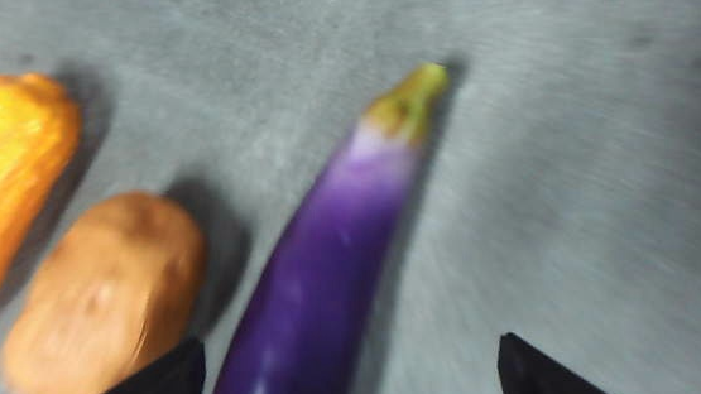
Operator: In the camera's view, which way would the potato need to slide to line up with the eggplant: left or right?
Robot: Right.
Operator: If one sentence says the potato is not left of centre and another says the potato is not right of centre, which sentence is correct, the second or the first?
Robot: The second.
